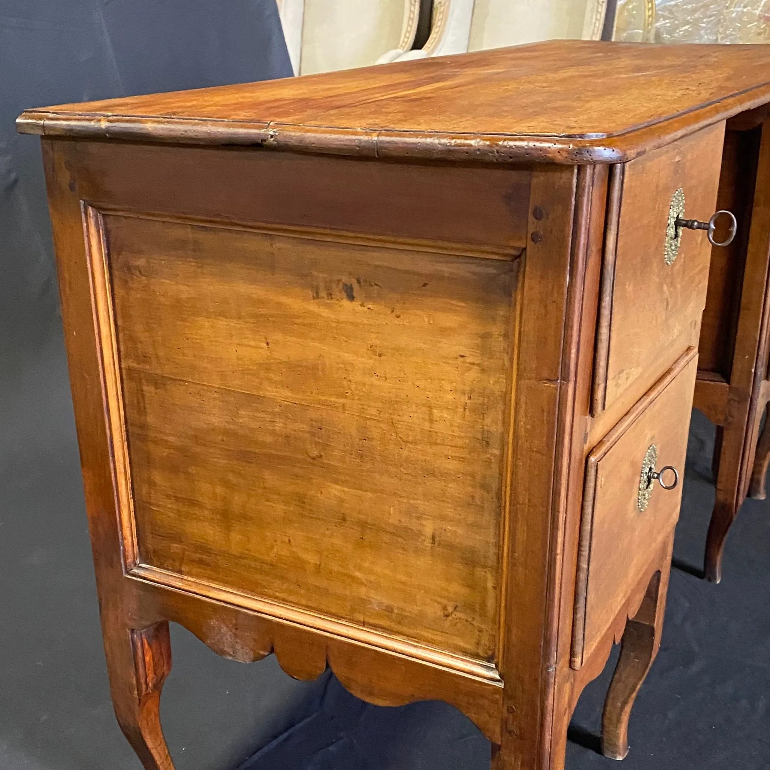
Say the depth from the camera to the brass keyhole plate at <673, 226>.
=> About 1.72m
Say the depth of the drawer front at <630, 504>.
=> About 1.81m
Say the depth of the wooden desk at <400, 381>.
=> About 1.64m
